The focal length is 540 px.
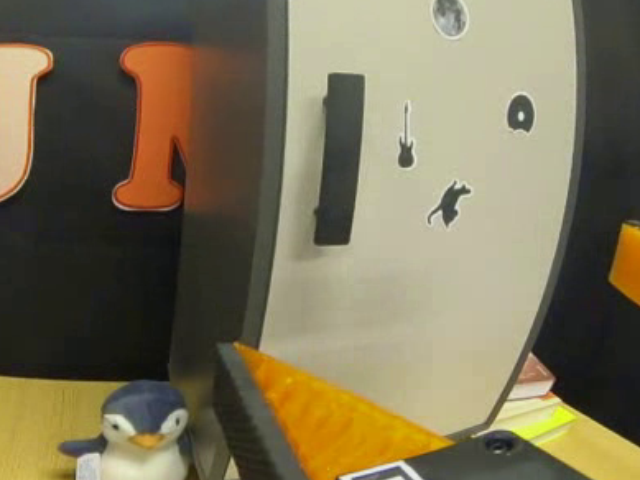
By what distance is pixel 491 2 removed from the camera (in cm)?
45.9

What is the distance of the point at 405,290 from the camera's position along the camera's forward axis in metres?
0.505

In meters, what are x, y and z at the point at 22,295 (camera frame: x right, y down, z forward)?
(-0.496, 0.128, 0.805)

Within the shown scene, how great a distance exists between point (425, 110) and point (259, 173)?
0.528 ft

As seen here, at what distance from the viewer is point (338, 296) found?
0.472m

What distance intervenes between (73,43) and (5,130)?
7.93 inches

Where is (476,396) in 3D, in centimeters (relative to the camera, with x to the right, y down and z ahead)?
(21.6, 22.6, 62.6)

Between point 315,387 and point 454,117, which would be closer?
point 315,387

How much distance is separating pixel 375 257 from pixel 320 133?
13.6 centimetres

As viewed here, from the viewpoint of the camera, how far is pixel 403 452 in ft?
0.371

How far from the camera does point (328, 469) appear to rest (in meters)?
0.106

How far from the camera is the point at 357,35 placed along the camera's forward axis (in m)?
0.405

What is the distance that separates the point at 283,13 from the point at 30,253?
2.141 ft

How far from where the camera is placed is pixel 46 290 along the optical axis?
818mm

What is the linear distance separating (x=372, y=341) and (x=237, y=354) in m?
0.364

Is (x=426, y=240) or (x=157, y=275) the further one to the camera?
(x=157, y=275)

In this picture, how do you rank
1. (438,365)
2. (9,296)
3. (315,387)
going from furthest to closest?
(9,296), (438,365), (315,387)

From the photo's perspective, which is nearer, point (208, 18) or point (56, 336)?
point (208, 18)

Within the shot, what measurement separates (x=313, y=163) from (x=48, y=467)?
607 mm

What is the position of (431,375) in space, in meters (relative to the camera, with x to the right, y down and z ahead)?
(0.136, 0.171, 0.568)

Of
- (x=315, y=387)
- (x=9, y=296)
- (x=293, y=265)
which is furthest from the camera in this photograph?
(x=9, y=296)

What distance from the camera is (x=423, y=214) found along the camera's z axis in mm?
483

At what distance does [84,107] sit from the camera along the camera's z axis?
75.0cm
